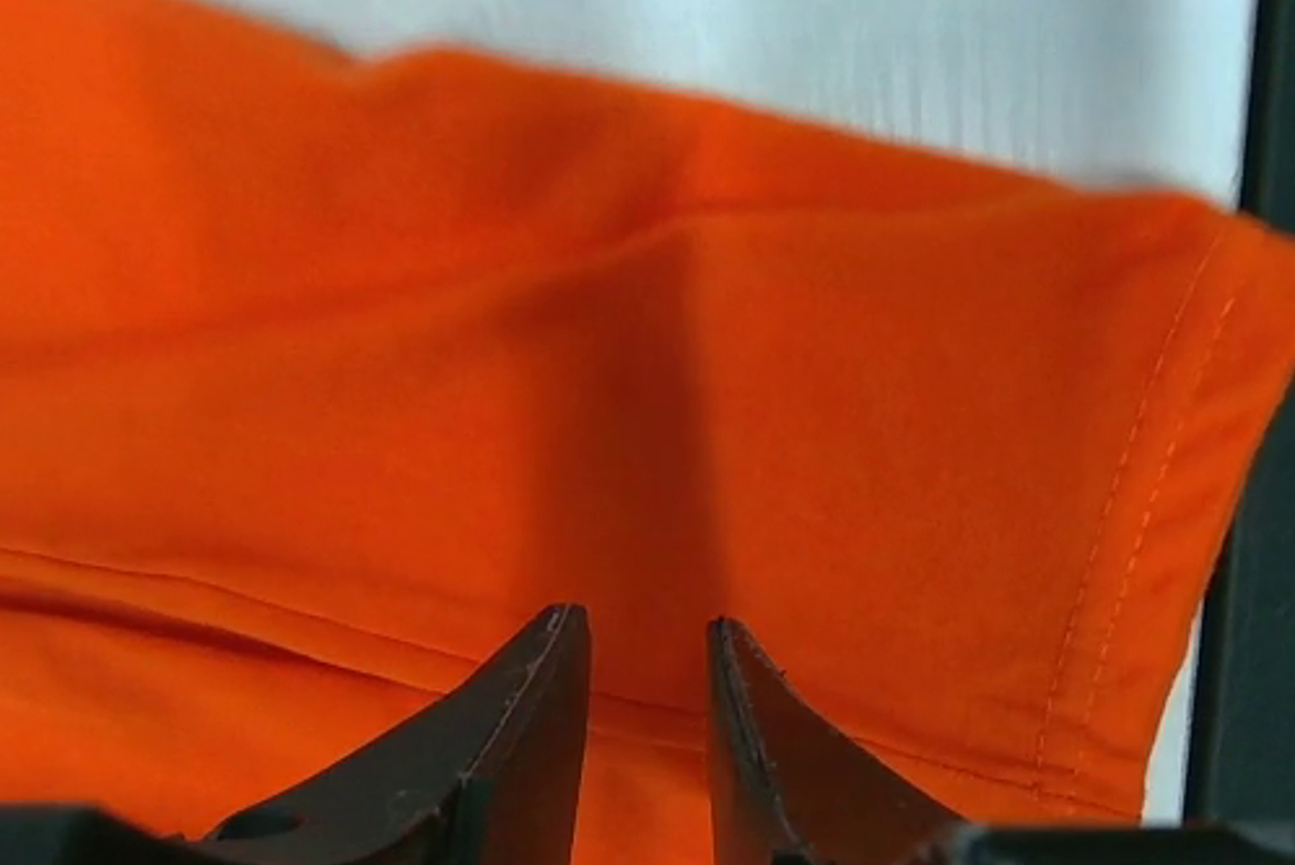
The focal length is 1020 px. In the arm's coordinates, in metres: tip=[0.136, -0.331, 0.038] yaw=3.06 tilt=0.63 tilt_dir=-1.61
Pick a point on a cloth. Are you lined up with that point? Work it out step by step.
Cloth: at (281, 364)
Spot straight below the gripper: (651, 596)
Error right in the picture ≈ -0.056 m
Error up in the picture ≈ 0.038 m
Picture right, in the arm's axes = (cos(yaw), sin(yaw)) = (cos(3.06), sin(3.06)) = (-0.997, 0.082)
Picture up, in the arm's axes = (-sin(yaw), cos(yaw)) = (-0.082, -0.997)
Move = error right × picture right + error up × picture up = -0.056 × (-0.997, 0.082) + 0.038 × (-0.082, -0.997) = (0.053, -0.042) m
Target = tip + move = (0.136, -0.331) + (0.053, -0.042) = (0.189, -0.373) m
Length of the move = √(0.053² + (-0.042)²) = 0.068 m
Lined up (within 0.02 m)? 0.068 ≥ 0.02, so no
